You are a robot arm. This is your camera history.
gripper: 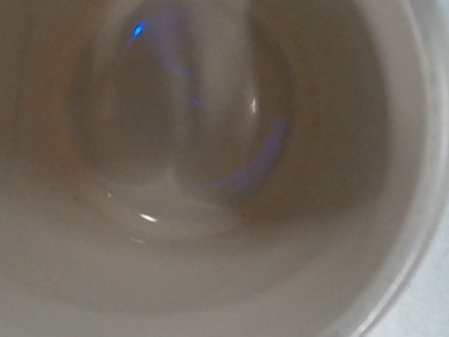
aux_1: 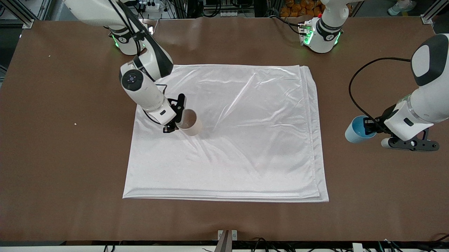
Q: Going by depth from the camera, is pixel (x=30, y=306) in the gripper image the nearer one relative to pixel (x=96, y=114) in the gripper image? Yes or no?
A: yes
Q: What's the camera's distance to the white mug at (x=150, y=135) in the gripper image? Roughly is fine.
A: approx. 156 mm
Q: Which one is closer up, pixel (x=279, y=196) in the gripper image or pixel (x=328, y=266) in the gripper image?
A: pixel (x=328, y=266) in the gripper image
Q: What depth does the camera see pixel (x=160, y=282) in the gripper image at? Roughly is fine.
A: approx. 117 mm
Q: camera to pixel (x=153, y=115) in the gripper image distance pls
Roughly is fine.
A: approx. 155 mm
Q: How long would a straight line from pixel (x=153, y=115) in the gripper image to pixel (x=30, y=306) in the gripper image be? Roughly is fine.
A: approx. 83 mm
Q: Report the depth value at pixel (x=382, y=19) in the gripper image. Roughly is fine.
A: approx. 155 mm
